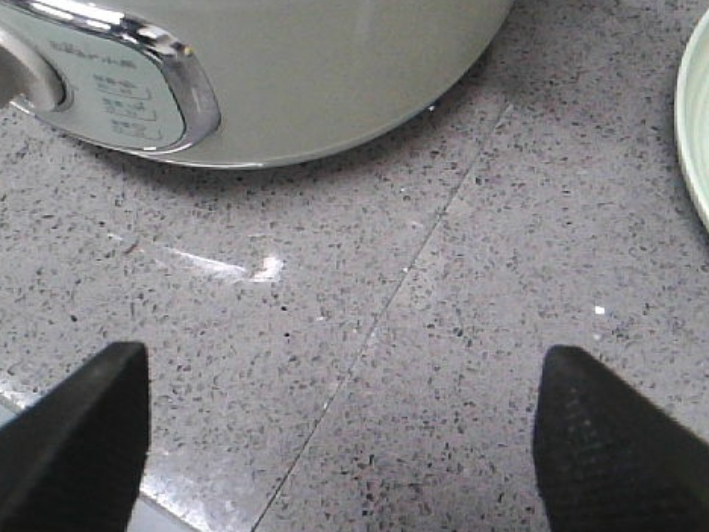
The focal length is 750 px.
I wonder if point (338,440) is further away from the camera than point (646,144). Reply YES or NO.
NO.
Point (382,482) and point (170,64): distance in mm? No need to be exact. Reply in plain English.
Looks like 169 mm.
Report the depth value at point (565,173). I need it in mm. No need to be exact. Reply in plain English.
Point (565,173) sits about 329 mm away.
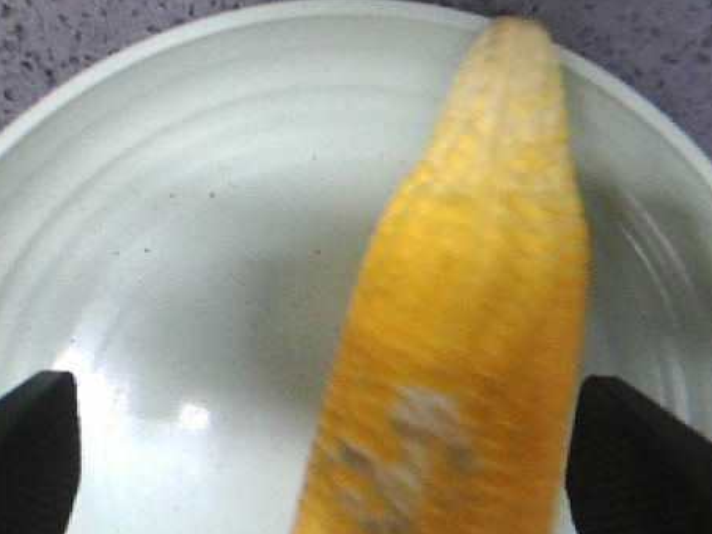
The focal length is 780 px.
I wonder if point (627,80) is further away from the camera than point (583,388). Reply YES or NO.
YES.
Point (96,318) and point (132,164): distance in mm? No need to be exact. Reply in plain English.
Looks like 37 mm.
Report the depth value at point (253,324). I need it in mm. No need to be exact. Reply in plain English.
Point (253,324) sits about 185 mm away.
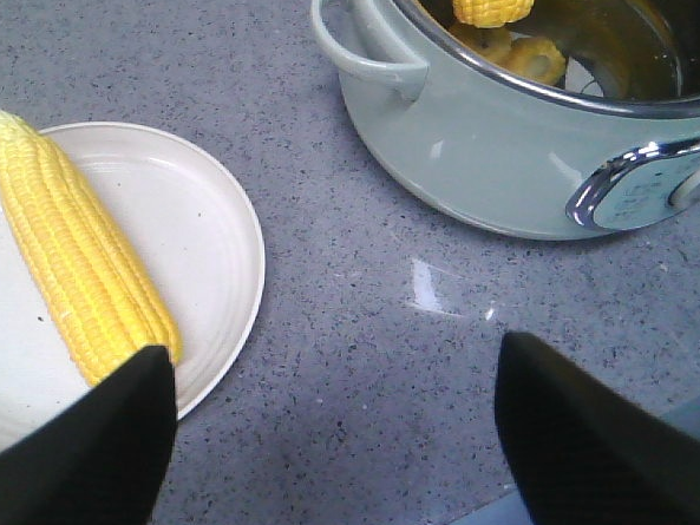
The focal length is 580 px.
I wonder if point (247,20) is further away from the camera than point (596,274). Reply YES or NO.
YES.
Point (596,274) and point (247,20): distance in mm? No need to be exact. Reply in plain English.
Looks like 311 mm.
Report the depth value at point (543,446). I need it in mm. No need to be exact. Reply in plain English.
Point (543,446) sits about 102 mm away.
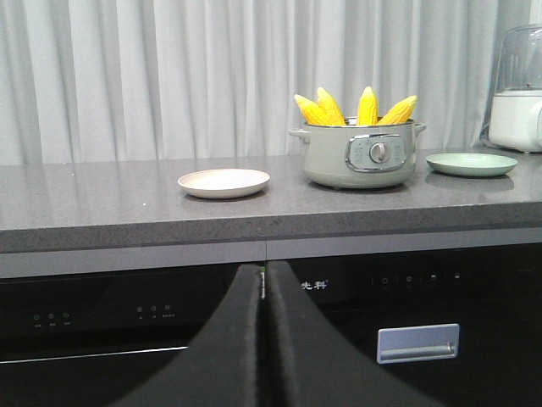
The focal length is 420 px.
I wonder if point (218,84) is further away from the camera than point (121,221). Reply YES or NO.
YES.
Point (334,337) and point (51,57): distance in mm? No need to be exact. Reply in plain English.
Looks like 1374 mm.
Report the depth value at point (51,57). I need it in mm. No need to be exact. Reply in plain English.
Point (51,57) sits about 1231 mm away.
